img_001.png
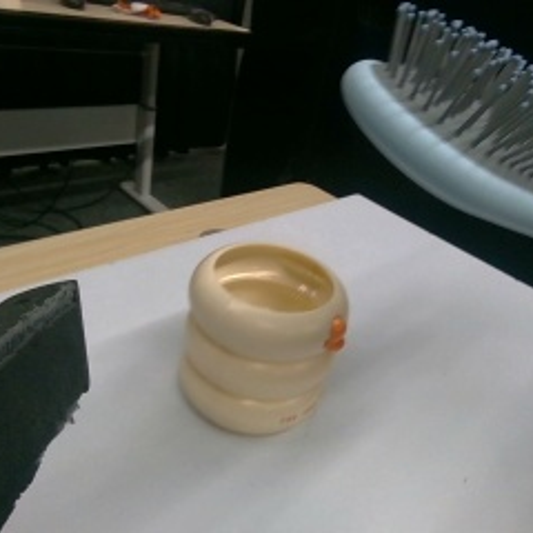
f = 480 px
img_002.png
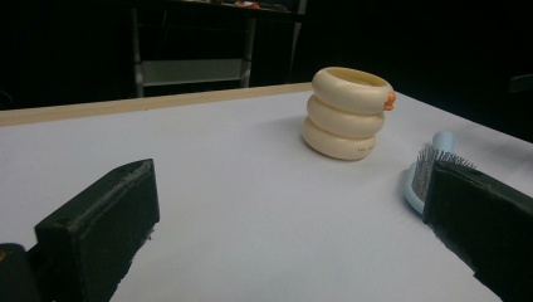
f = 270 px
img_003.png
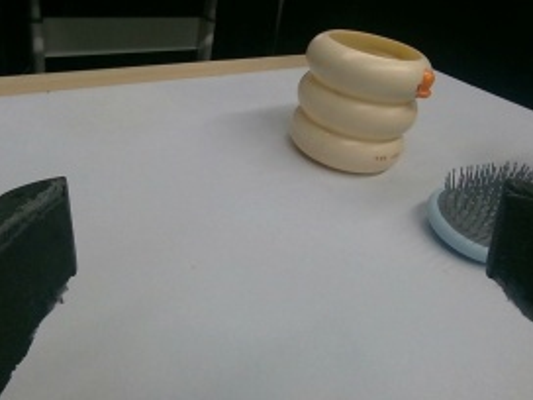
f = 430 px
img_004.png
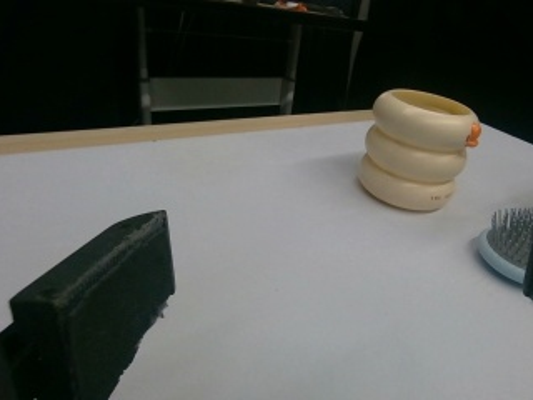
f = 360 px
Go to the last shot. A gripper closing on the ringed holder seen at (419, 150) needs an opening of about 99 mm.
